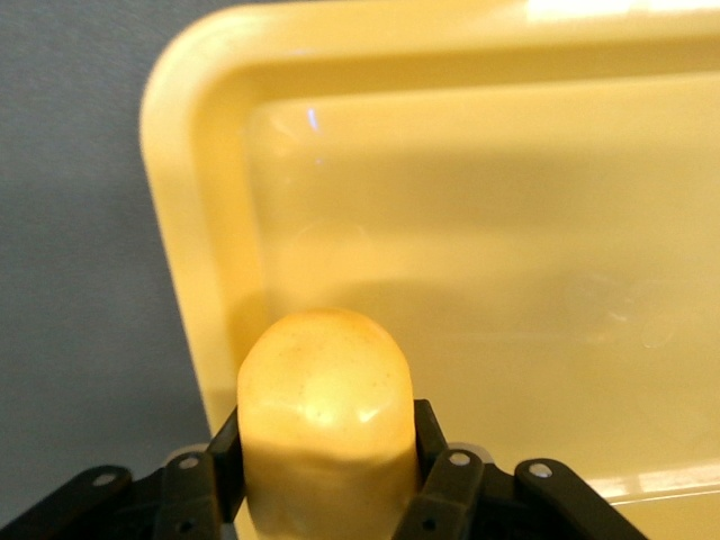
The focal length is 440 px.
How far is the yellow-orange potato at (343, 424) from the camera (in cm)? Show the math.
True size ~ 5.2 cm
Opposite edges: (239, 431), (414, 420)
Size in the image = sqrt((414 - 239)**2 + (431 - 420)**2) = 175 px
Distance = focal length * true size / size in the image = 440 * 5.2 / 175 = 13.1 cm
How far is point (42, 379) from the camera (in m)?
0.182
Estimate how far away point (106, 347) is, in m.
0.180
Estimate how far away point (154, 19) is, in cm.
14.0
